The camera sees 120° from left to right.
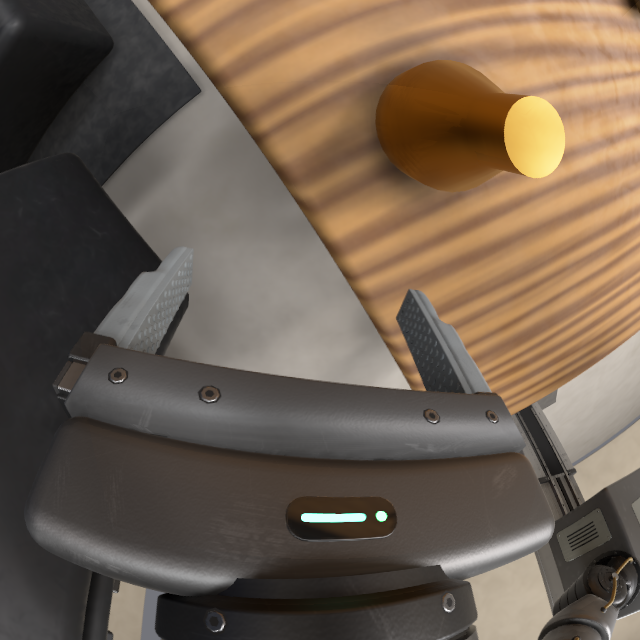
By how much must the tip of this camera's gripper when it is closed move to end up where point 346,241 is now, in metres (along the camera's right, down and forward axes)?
(0.029, -0.042, 0.076)

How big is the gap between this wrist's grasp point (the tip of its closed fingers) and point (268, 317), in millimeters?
1165

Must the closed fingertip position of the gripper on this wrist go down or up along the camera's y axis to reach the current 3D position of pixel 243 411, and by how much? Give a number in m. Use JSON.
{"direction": "down", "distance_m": 0.036}

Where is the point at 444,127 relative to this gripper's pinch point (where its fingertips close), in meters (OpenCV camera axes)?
(0.070, -0.077, -0.031)

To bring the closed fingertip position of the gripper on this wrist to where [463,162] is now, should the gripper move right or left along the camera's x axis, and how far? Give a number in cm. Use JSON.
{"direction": "right", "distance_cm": 8.2}

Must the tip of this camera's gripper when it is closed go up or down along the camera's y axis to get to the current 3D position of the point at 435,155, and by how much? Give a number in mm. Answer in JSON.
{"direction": "up", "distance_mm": 70}

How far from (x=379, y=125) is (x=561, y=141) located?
0.380 feet

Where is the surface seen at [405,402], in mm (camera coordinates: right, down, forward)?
(20, 20, 69)

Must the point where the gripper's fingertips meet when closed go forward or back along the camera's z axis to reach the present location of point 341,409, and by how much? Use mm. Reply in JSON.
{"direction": "back", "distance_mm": 88}

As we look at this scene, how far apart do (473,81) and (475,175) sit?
0.053 metres

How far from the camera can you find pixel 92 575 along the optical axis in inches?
7.76

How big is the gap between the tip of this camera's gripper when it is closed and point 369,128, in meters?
0.123

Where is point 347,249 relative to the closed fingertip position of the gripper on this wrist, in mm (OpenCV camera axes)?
(31, -37, 80)

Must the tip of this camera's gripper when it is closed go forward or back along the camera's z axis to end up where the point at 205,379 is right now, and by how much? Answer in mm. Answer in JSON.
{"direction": "back", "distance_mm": 91}

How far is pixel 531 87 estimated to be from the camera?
0.149 meters

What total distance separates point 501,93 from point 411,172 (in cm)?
8.1

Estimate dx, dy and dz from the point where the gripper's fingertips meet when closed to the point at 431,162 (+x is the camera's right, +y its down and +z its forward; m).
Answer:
(0.071, -0.070, -0.005)

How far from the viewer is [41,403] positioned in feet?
0.755

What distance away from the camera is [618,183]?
0.187m

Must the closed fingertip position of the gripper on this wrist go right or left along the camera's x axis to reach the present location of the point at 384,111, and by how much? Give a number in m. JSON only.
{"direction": "right", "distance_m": 0.048}
